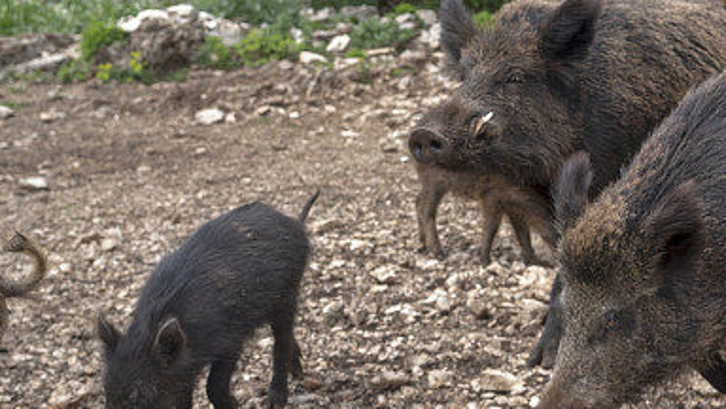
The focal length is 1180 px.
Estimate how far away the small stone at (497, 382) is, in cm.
459.0
